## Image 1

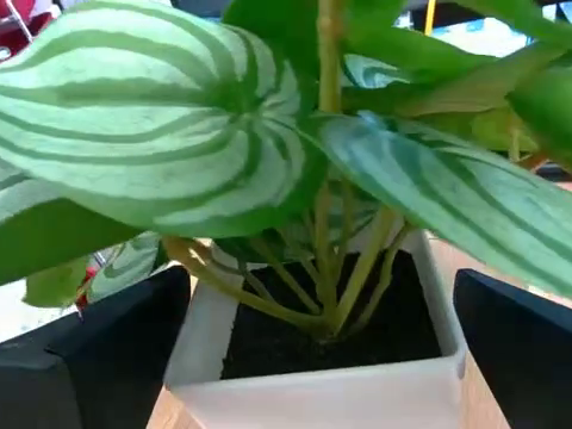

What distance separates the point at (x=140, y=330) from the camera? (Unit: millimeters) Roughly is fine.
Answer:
In camera coordinates, the point at (x=140, y=330) has a depth of 77 mm.
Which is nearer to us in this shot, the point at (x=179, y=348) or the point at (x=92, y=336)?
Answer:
Comparing the point at (x=179, y=348) and the point at (x=92, y=336), the smaller distance from the camera belongs to the point at (x=92, y=336).
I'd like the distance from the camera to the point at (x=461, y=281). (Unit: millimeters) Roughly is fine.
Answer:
From where the picture was taken, the point at (x=461, y=281) is about 103 mm away.
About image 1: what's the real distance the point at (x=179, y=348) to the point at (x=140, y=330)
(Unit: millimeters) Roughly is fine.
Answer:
The actual distance between the point at (x=179, y=348) and the point at (x=140, y=330) is close to 16 mm.
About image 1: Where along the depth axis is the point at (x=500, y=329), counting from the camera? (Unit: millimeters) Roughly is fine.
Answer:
The distance from the camera to the point at (x=500, y=329) is 85 mm.
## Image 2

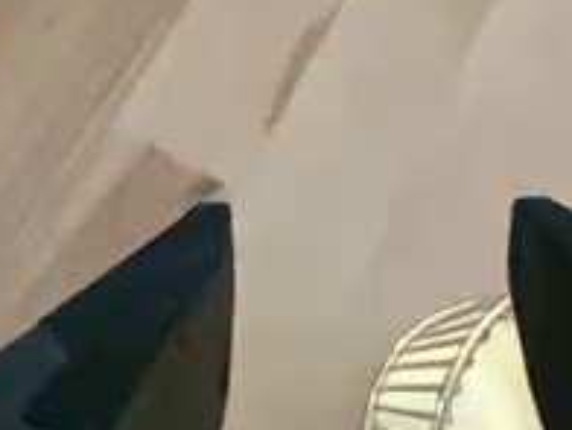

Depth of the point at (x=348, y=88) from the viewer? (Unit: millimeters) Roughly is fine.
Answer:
The point at (x=348, y=88) appears at a camera distance of 299 mm.
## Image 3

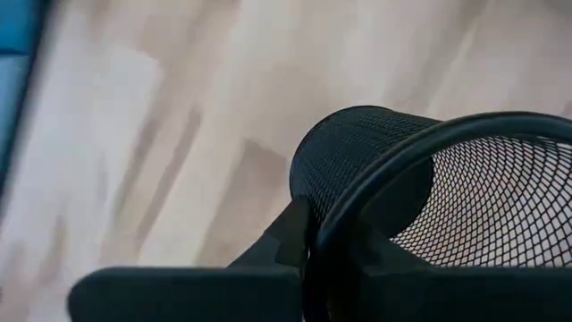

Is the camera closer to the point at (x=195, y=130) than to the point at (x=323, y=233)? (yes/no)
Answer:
no
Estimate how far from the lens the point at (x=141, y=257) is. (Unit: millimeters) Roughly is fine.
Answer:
Measured from the camera, the point at (x=141, y=257) is 266 mm away.
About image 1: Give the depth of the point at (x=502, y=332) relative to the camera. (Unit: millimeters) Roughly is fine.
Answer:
From the lens, the point at (x=502, y=332) is about 85 mm away.
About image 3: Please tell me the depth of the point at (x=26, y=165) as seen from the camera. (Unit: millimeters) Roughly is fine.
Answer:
The camera is separated from the point at (x=26, y=165) by 255 mm.
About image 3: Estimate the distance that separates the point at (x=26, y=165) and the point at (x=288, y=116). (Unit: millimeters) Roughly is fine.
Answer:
The 3D distance between the point at (x=26, y=165) and the point at (x=288, y=116) comes to 238 mm.
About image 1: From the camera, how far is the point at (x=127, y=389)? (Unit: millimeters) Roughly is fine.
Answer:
Seen from the camera, the point at (x=127, y=389) lies at a depth of 72 mm.
